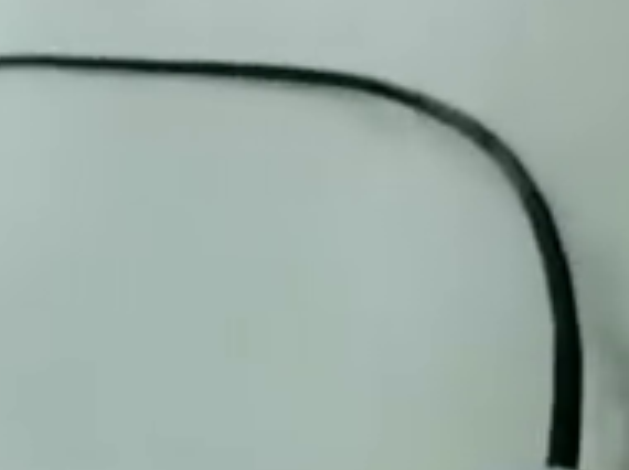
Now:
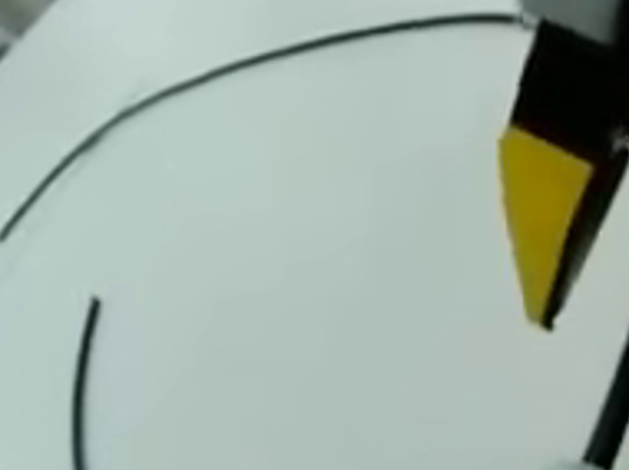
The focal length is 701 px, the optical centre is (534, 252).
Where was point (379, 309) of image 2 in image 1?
[152, 300]
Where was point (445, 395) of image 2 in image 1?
[242, 406]
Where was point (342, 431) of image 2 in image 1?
[126, 463]
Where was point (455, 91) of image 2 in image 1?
[232, 26]
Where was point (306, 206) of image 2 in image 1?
[64, 178]
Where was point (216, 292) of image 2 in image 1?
out of view
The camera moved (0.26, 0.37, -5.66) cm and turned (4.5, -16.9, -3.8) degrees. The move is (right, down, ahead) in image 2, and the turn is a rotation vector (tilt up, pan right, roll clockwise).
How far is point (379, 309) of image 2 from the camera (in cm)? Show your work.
In image 1: (152, 300)
Lens distortion: too large to triangulate
Depth by eye ≈ 30.8 cm
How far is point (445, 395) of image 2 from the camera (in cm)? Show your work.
In image 1: (242, 406)
Lens distortion: too large to triangulate
Depth by eye ≈ 27.0 cm
